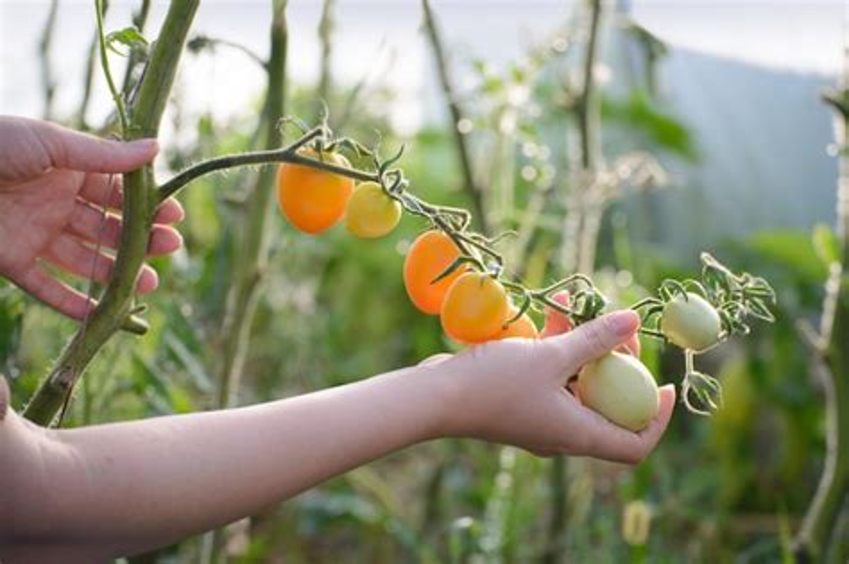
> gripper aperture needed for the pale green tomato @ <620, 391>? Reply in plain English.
Just about 53mm.
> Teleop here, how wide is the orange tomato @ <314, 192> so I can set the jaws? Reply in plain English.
I'd estimate 46mm.
